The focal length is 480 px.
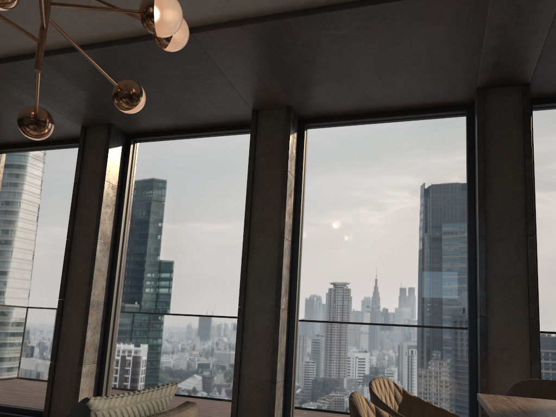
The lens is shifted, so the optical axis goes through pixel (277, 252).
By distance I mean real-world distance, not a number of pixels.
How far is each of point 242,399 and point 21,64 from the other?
10.7ft

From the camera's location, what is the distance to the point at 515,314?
3.47m

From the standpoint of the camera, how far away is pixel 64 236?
5195mm

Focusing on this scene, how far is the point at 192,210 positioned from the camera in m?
4.76

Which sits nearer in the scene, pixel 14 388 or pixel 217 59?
pixel 217 59

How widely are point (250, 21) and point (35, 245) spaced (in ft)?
11.7

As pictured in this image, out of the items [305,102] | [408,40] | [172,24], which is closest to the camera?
[172,24]

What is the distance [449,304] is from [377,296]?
0.58m

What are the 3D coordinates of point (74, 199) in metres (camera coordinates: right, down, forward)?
(-2.07, -0.54, 4.86)

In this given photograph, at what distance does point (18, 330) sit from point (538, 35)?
543 cm

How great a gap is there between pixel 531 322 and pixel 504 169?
3.80 ft

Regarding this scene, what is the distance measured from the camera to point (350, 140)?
4373 mm

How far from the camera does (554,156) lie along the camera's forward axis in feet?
12.5

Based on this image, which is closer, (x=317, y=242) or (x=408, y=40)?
(x=408, y=40)

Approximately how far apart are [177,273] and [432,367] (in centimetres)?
247

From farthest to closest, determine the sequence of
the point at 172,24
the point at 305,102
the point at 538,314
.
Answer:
the point at 305,102
the point at 538,314
the point at 172,24

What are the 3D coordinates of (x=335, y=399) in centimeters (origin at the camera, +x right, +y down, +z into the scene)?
(48, 123, 401)

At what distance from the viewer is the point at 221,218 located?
15.2 ft

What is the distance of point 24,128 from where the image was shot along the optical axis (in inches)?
106

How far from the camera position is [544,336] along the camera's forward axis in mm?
3621

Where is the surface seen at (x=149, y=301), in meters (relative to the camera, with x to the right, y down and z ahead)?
(-1.27, 0.48, 4.73)

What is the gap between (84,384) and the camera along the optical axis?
4.52m

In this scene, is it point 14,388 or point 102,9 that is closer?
point 102,9
